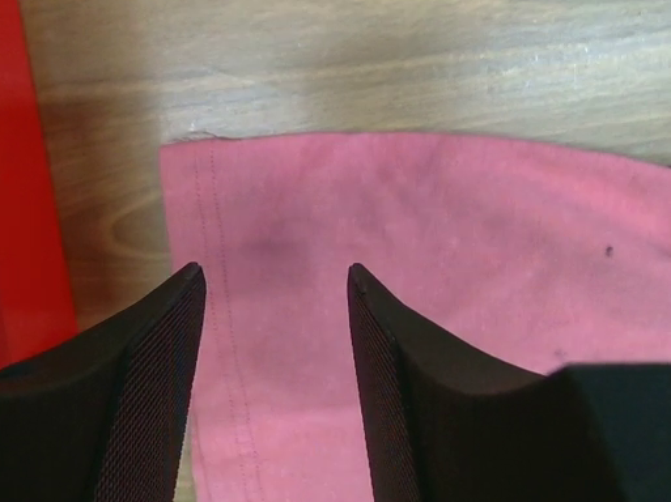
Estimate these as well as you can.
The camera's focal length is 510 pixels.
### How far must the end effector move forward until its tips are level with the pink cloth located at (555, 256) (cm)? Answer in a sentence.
Along where the gripper points, the separation between its tips and the pink cloth located at (555, 256) is 2.5 cm.

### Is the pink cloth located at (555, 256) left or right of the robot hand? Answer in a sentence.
With respect to the fingers, the pink cloth located at (555, 256) is located on the right.

